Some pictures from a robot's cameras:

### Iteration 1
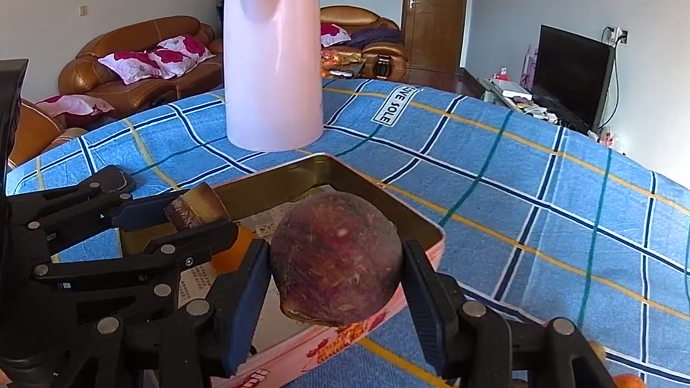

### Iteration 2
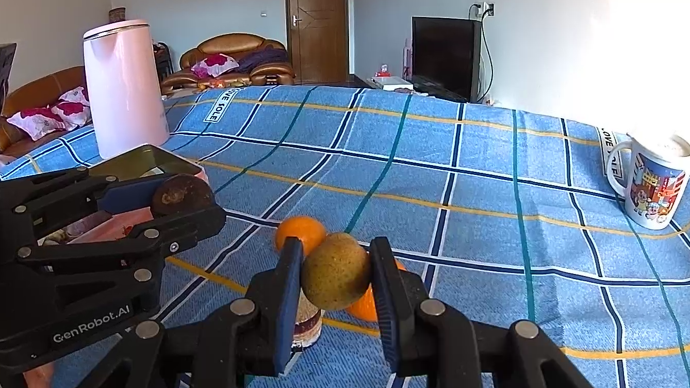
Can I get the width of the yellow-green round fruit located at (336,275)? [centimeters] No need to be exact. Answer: approx. 3 centimetres
